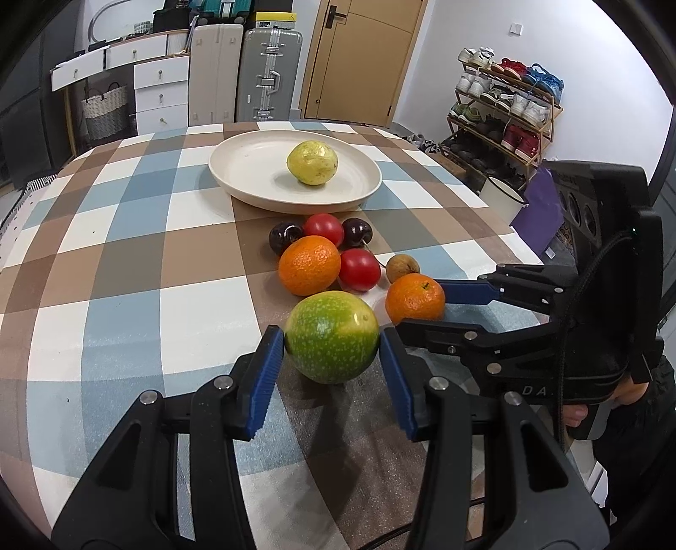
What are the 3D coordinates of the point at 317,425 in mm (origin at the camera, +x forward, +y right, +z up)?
(121, -7, -86)

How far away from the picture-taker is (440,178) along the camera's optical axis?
400 millimetres

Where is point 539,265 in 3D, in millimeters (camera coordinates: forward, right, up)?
(171, 179, 0)

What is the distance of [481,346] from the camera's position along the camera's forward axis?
0.112 m

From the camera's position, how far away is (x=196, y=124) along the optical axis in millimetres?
1247

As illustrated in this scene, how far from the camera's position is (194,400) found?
6.6 centimetres

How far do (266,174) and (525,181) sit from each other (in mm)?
1474

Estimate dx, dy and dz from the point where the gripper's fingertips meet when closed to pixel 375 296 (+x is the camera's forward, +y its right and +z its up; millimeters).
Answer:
(61, 33, 11)

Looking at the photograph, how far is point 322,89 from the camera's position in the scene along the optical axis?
1.773m

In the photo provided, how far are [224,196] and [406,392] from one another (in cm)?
23.9

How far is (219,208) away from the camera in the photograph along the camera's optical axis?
22.8 cm

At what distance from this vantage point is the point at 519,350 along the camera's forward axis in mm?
105

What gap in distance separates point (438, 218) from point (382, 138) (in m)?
0.276

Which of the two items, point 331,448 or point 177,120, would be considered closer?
point 331,448

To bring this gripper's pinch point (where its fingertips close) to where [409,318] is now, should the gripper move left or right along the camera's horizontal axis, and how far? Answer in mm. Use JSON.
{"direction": "right", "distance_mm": 50}

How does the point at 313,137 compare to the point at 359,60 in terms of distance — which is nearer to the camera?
the point at 313,137

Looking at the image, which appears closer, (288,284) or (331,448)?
(331,448)

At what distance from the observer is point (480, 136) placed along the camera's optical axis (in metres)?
1.205

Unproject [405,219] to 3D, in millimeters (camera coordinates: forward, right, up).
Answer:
(277, 82, 50)

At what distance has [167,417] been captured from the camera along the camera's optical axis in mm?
62

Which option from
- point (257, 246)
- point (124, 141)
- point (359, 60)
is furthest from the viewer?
point (359, 60)

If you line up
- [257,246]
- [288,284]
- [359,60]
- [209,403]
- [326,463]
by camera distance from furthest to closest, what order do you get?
[359,60]
[257,246]
[288,284]
[326,463]
[209,403]

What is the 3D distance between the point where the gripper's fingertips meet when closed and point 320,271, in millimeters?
42

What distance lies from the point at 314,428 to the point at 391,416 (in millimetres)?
46

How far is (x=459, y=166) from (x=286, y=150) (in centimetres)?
143.3

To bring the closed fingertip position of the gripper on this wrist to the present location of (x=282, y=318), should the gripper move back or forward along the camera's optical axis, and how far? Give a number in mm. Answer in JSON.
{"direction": "forward", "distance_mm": 33}

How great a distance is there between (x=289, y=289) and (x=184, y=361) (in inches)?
3.19
